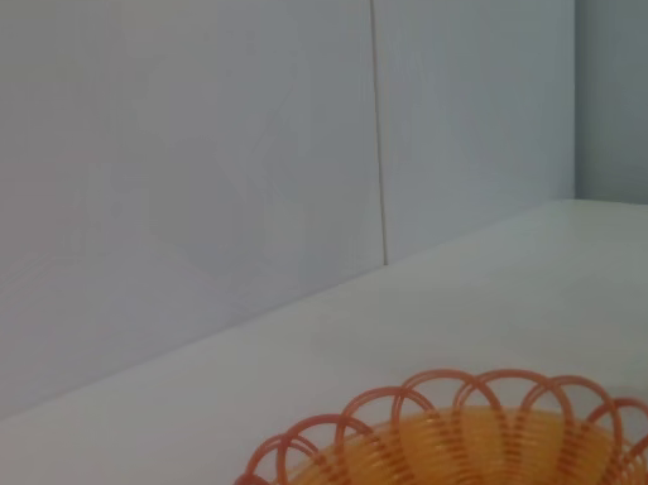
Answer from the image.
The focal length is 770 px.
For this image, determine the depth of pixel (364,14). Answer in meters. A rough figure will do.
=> about 0.63m
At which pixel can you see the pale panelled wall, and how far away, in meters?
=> (147,148), 0.49m
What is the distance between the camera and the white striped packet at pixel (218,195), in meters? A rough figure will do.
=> not visible
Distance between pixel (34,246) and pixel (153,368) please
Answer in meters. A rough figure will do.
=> about 0.12m
